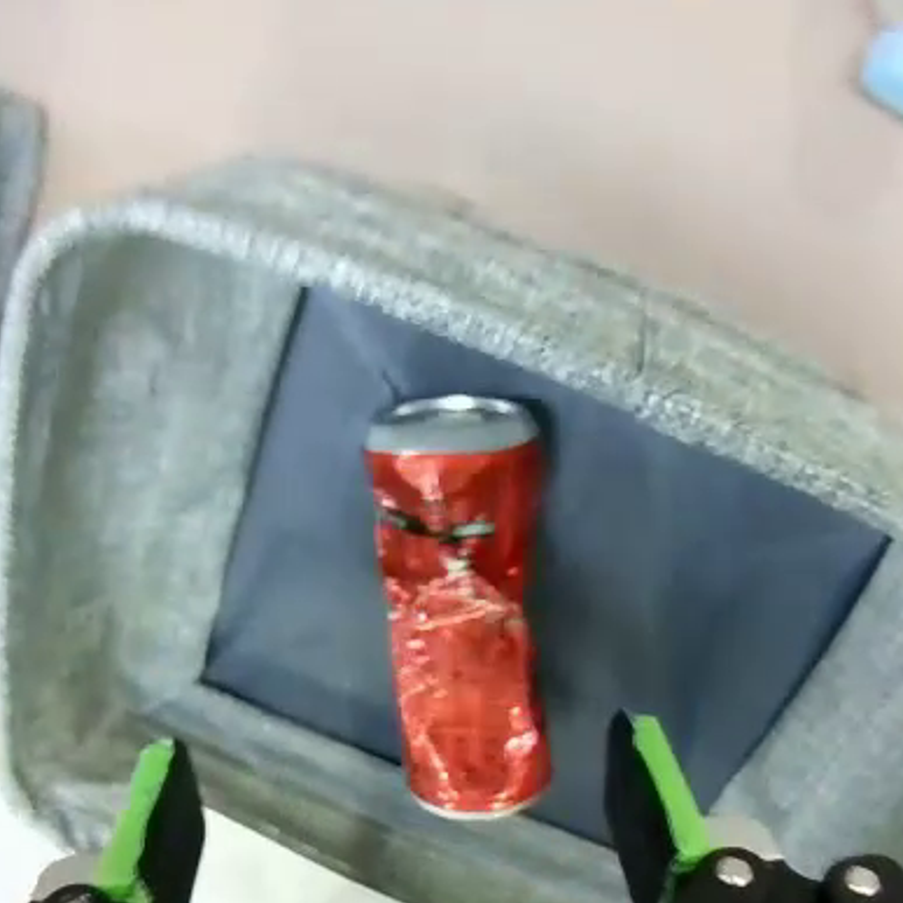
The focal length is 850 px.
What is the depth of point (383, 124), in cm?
23.5
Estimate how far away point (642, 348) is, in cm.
16.7
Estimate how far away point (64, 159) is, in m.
0.258
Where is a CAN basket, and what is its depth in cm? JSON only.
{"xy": [96, 269], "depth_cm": 18.6}
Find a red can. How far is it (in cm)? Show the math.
Position in the image: (456, 631)
Edge pixels: (447, 397), (498, 816)
Span in the image = √((498 − 447)² + (816 − 397)²) = 422 px
True span ≈ 13.2 cm
Distance from the camera = focal length × true span ÷ span in the image = 850 × 13.2 ÷ 422 = 26.6 cm
